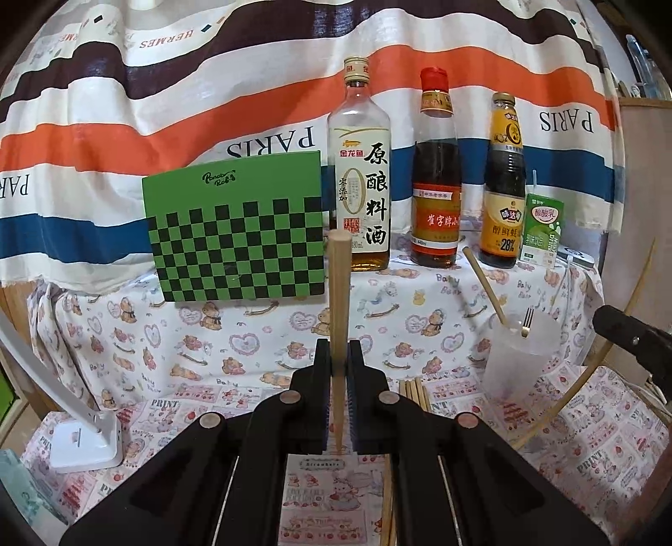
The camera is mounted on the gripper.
What's the depth to the green checkered board seen at (237, 229)?
[a] 210 millimetres
[b] 146 millimetres
a
Which sits further from the lens, the gold fork seen at (527, 321) or the wooden chopstick seen at (338, 290)?
[a] the wooden chopstick
[b] the gold fork
b
Estimate the camera's range to the green drink carton seen at (542, 229).
[a] 141 millimetres
[b] 596 millimetres
[c] 69 millimetres
[d] 290 millimetres
d
The spot at pixel (530, 326) vs the spot at pixel (368, 380), which is nearer the lens?
[a] the spot at pixel (368, 380)
[b] the spot at pixel (530, 326)
a
Ranking the spot at pixel (320, 360) and the spot at pixel (198, 298) by distance from the camera, which comes out farther?
[a] the spot at pixel (320, 360)
[b] the spot at pixel (198, 298)
b
Which of these is closer to the viewer: the spot at pixel (245, 116) or the spot at pixel (253, 265)?
[a] the spot at pixel (253, 265)
[b] the spot at pixel (245, 116)
a
